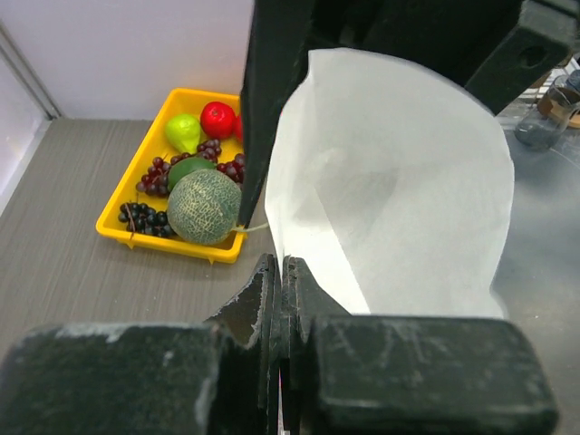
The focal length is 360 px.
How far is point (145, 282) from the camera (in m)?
0.60
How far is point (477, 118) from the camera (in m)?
0.14
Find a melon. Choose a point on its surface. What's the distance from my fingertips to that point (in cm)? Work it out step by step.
Where the fingertips would meet: pixel (282, 263), depth ≈ 14.9 cm
Melon: pixel (204, 198), depth ≈ 51.5 cm
Forward = object depth - fingertip depth = 51.5 - 14.9 = 36.6 cm
Right of the fingertips ≈ -12.2 cm
Down from the fingertips ≈ -4.8 cm
Total distance = √(forward² + right² + down²) = √(36.6² + (-12.2)² + (-4.8)²) = 38.9 cm
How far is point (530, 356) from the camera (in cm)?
3.3
